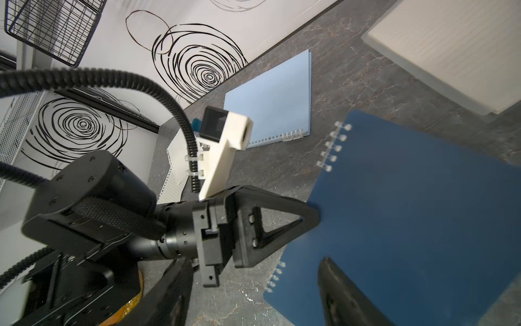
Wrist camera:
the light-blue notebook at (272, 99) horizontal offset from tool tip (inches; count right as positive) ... 1.4
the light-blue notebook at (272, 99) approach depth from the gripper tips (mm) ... 377
